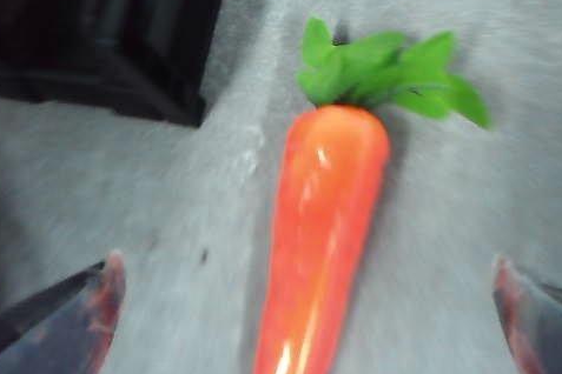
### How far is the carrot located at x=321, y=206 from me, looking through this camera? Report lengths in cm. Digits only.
19.6

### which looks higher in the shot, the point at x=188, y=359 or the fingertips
the fingertips

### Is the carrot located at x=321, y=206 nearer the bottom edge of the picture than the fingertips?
no

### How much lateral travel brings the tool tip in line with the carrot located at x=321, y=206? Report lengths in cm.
0.4 to the right

